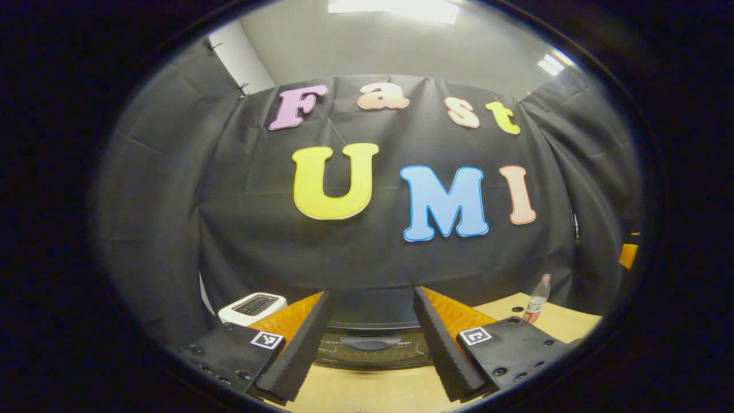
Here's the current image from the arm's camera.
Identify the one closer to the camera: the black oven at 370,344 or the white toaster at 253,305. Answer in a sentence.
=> It looks like the black oven is nearer.
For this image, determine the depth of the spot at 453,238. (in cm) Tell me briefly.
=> 63.3 centimeters.
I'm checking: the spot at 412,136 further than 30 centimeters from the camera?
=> Yes
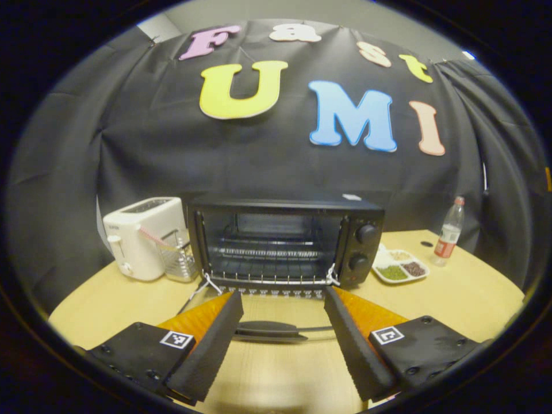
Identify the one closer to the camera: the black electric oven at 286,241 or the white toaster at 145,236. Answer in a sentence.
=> It looks like the white toaster is nearer.
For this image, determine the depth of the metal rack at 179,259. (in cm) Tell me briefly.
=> 34.9 centimeters.
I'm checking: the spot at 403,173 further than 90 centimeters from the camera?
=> No
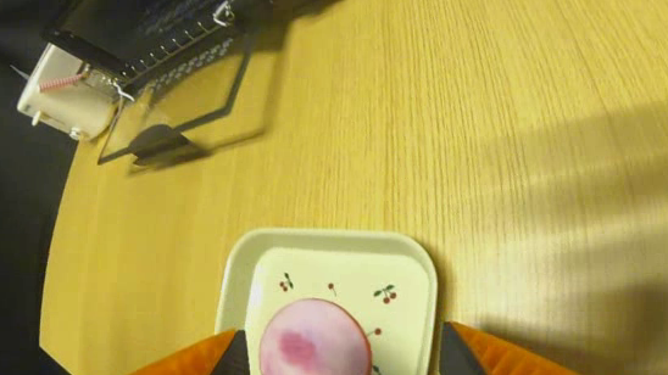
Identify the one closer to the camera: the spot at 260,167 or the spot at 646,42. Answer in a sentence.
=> It looks like the spot at 646,42 is nearer.
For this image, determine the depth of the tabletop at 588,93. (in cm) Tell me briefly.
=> 17.4 centimeters.
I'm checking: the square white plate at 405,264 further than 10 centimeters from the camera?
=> Yes
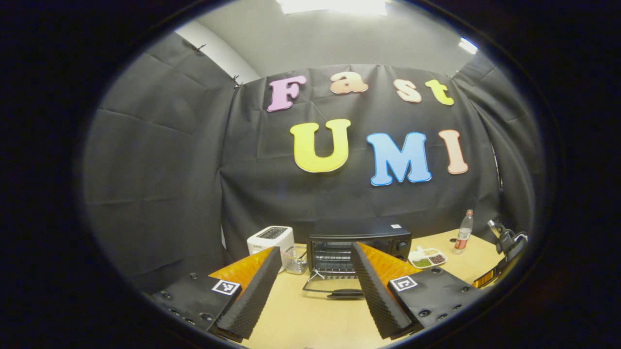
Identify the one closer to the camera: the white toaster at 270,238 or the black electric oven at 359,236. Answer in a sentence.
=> It looks like the black electric oven is nearer.
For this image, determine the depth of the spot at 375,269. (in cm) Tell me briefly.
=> 8.7 centimeters.
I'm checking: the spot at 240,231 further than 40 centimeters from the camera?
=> Yes
